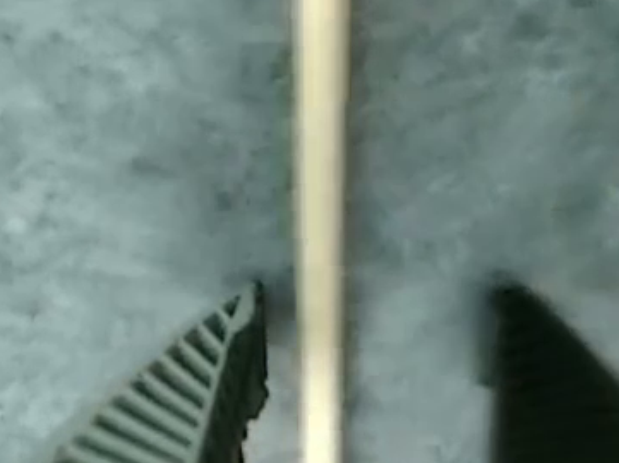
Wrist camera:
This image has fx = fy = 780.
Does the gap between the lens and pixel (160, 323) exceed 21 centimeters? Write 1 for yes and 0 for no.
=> 0
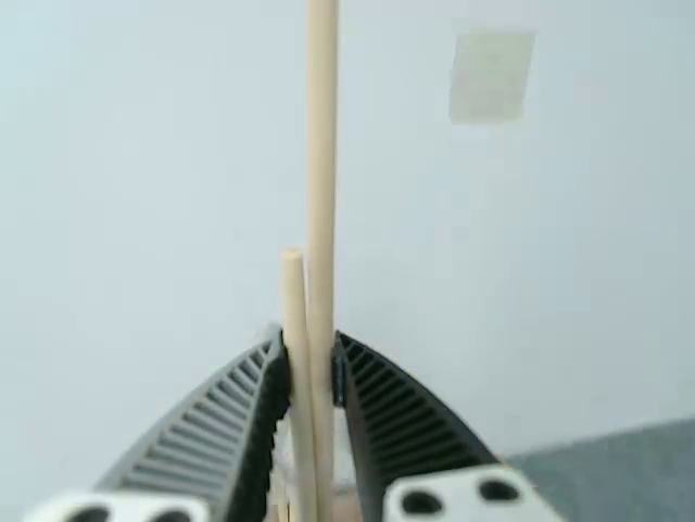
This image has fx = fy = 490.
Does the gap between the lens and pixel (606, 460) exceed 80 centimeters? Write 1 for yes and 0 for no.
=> 0
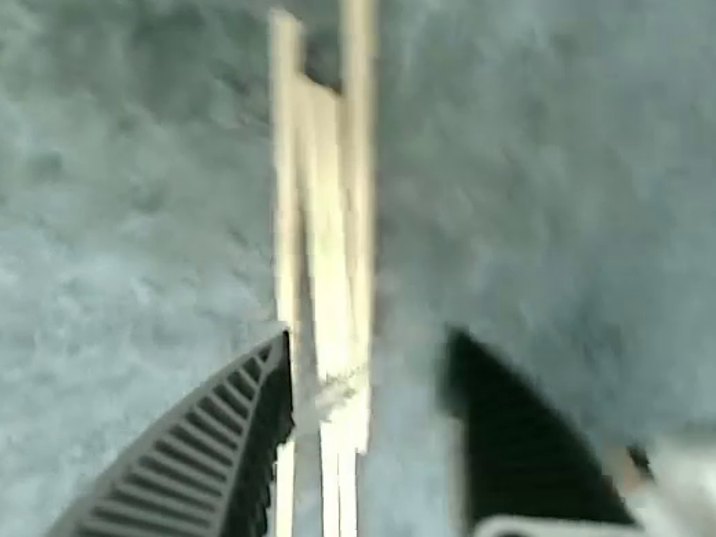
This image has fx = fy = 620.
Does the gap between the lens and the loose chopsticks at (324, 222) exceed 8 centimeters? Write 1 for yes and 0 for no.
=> 1
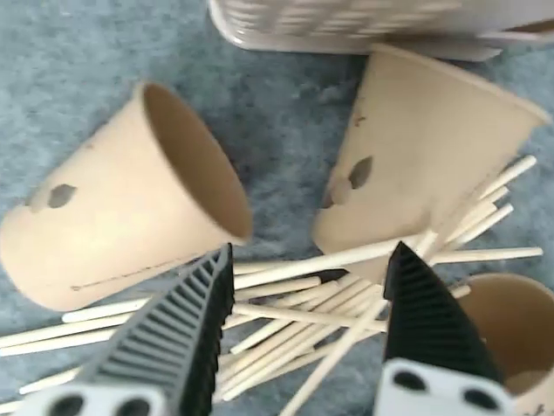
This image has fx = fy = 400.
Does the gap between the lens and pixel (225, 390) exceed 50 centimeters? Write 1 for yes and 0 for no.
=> 0
